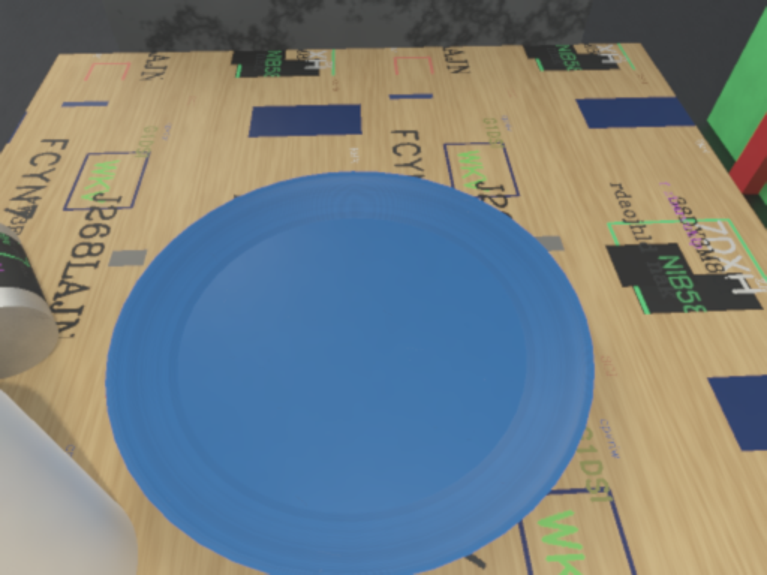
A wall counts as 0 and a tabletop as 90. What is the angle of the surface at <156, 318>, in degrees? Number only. 67
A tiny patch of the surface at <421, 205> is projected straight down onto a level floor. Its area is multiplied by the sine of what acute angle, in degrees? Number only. 67
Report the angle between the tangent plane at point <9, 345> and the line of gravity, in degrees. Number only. 0
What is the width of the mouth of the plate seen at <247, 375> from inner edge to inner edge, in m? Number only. 0.266
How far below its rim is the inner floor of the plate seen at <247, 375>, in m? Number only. 0.014
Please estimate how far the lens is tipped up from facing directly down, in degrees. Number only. 39
